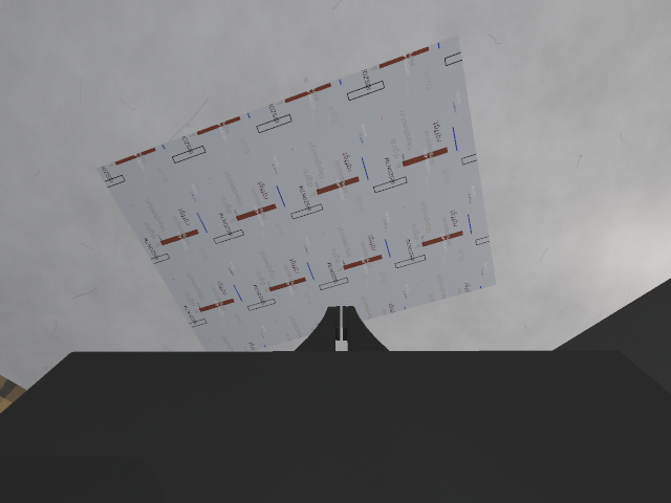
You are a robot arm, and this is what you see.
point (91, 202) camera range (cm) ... 27.3
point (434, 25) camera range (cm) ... 22.5
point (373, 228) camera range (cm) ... 28.2
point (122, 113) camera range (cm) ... 24.6
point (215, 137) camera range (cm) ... 25.3
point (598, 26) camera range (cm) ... 22.5
